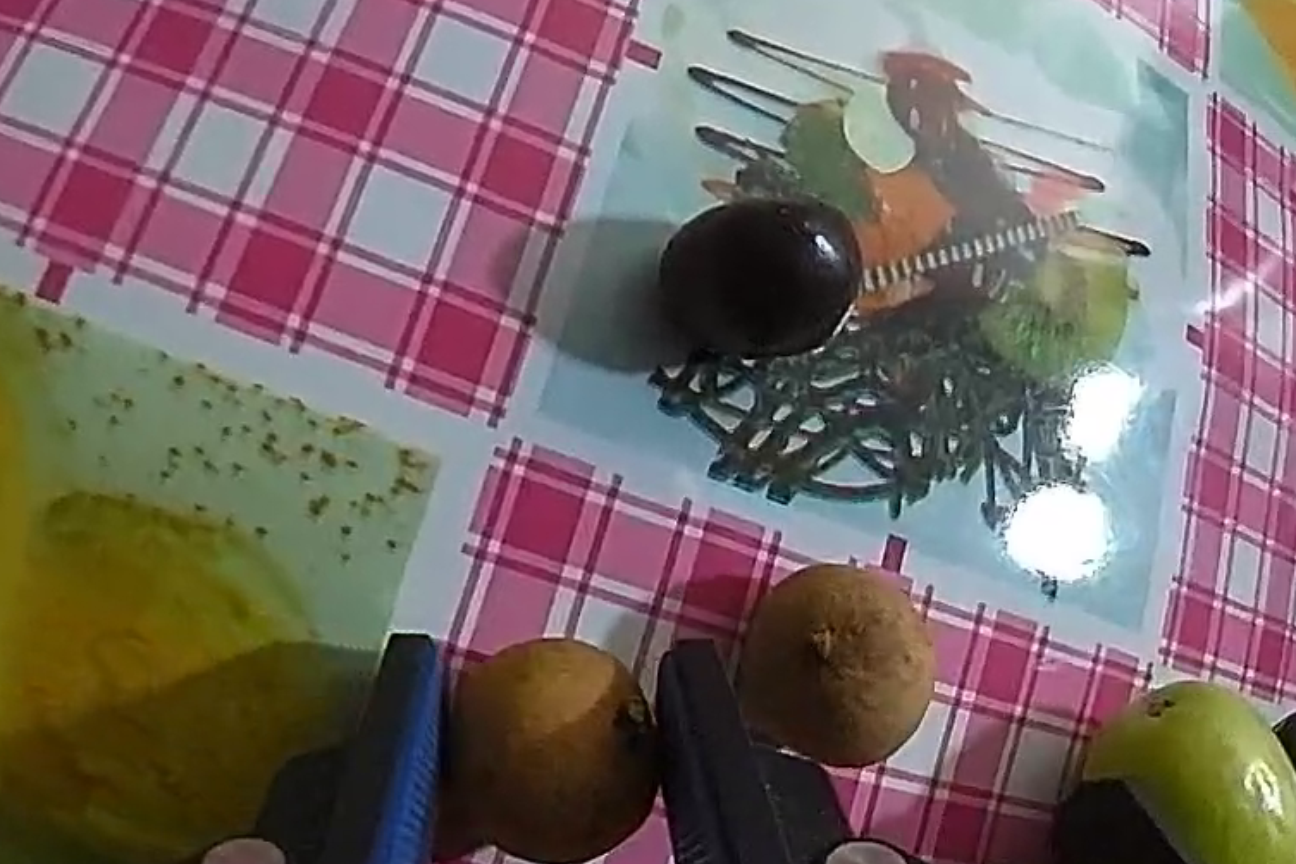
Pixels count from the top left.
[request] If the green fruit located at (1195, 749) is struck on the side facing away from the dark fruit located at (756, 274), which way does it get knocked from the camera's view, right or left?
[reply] left
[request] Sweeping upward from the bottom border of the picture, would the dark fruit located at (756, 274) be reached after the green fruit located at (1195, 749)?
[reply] yes
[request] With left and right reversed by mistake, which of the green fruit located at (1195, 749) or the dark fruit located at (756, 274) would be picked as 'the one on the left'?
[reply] the green fruit
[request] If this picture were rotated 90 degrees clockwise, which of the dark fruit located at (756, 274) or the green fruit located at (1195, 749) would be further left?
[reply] the green fruit
